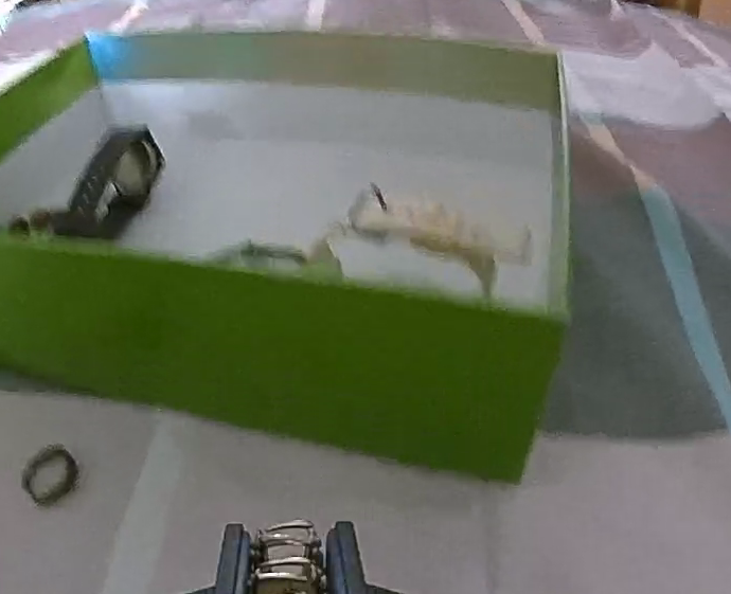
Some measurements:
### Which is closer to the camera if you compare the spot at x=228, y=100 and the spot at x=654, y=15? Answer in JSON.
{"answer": "spot at x=228, y=100"}

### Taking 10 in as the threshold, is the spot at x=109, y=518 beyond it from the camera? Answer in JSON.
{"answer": false}

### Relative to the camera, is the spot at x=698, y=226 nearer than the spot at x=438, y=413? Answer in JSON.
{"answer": false}

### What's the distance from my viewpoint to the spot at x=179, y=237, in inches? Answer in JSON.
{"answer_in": 11.8}

